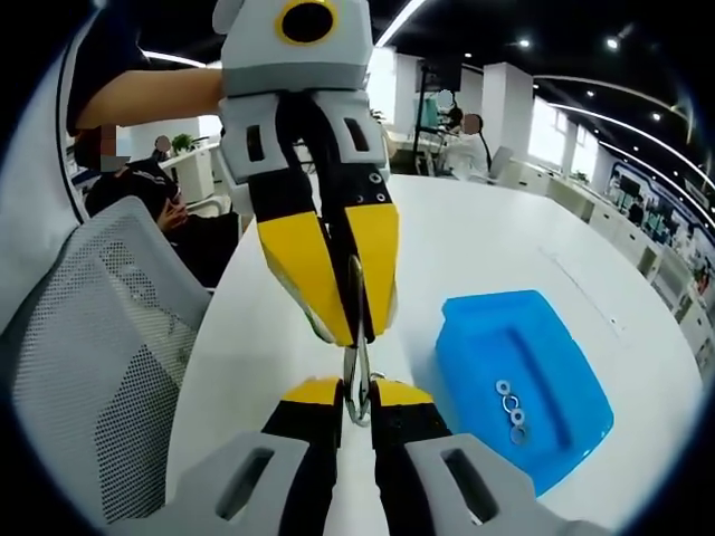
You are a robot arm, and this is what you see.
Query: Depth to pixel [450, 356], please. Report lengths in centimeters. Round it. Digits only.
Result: 17
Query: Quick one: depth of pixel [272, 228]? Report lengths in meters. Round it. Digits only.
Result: 0.07
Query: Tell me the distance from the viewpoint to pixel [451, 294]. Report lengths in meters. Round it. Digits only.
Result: 0.27
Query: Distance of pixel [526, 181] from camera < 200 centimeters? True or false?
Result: False
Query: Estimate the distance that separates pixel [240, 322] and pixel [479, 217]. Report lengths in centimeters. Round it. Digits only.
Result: 51
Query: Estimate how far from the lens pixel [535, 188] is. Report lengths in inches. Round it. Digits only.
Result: 94
